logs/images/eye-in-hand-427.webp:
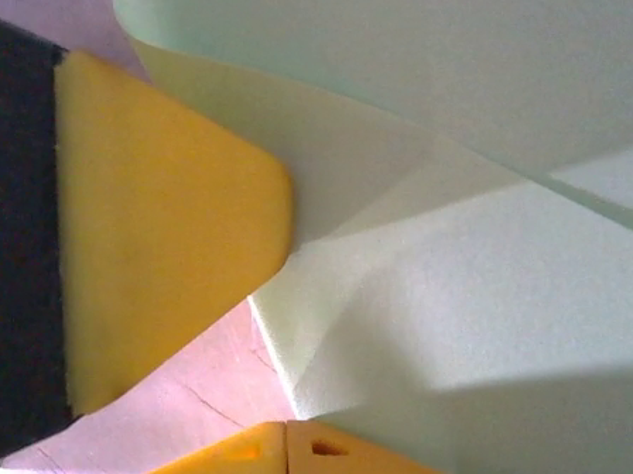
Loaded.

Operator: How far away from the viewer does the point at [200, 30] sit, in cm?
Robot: around 8.5 centimetres
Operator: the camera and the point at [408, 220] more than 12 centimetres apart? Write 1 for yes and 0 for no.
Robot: 0
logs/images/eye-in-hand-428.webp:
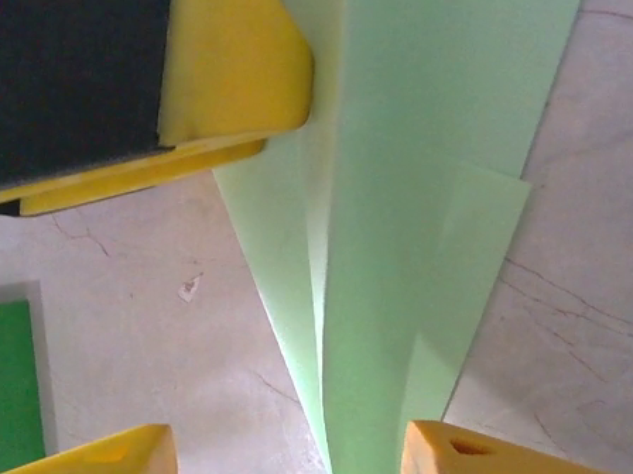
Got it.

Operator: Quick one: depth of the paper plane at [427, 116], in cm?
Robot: around 12.1 centimetres
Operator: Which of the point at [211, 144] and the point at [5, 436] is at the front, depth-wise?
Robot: the point at [211, 144]
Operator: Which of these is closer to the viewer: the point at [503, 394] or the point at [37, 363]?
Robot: the point at [503, 394]
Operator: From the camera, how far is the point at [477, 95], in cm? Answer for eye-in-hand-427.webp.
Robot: around 6.6 centimetres
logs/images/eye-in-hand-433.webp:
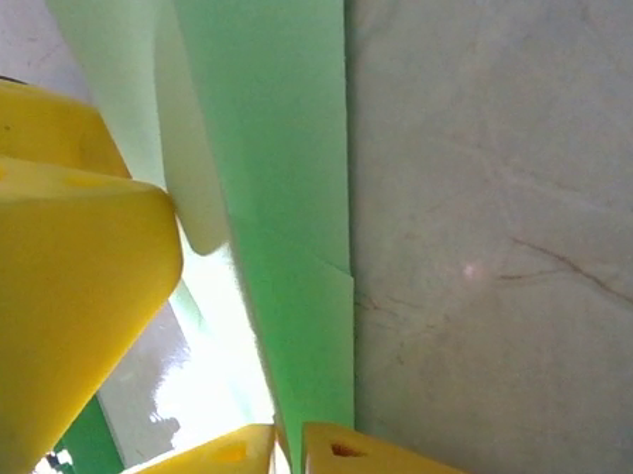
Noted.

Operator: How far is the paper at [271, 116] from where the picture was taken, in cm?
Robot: around 8.3 centimetres
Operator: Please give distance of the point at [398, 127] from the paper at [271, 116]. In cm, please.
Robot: around 2.1 centimetres
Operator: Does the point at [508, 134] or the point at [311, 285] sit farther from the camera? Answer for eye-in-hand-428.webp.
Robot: the point at [311, 285]
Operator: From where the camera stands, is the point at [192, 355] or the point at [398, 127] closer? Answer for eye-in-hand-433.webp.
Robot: the point at [398, 127]
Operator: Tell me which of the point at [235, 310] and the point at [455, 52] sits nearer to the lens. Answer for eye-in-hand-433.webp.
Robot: the point at [455, 52]
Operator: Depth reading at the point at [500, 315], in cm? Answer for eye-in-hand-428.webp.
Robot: around 11.4 centimetres
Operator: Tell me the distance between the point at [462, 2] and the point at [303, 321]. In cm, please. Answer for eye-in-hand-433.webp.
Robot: around 5.4 centimetres
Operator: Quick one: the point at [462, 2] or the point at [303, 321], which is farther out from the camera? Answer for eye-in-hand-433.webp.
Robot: the point at [303, 321]
